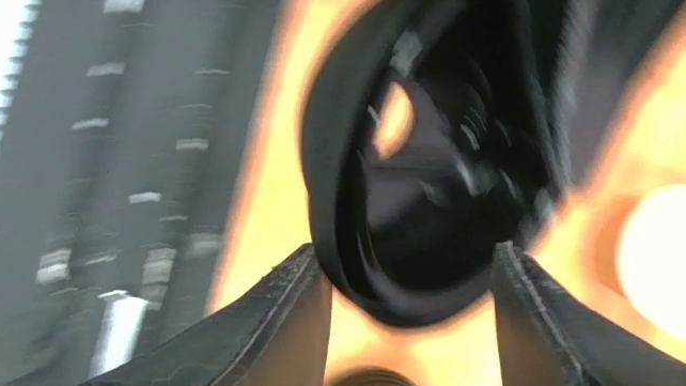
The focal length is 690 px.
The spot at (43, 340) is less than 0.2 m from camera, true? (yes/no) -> no
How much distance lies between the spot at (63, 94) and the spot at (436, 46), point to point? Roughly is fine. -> 37 cm
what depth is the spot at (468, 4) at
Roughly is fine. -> 12 cm
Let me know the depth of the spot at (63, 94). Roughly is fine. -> 44 cm
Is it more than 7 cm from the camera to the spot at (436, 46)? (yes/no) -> yes
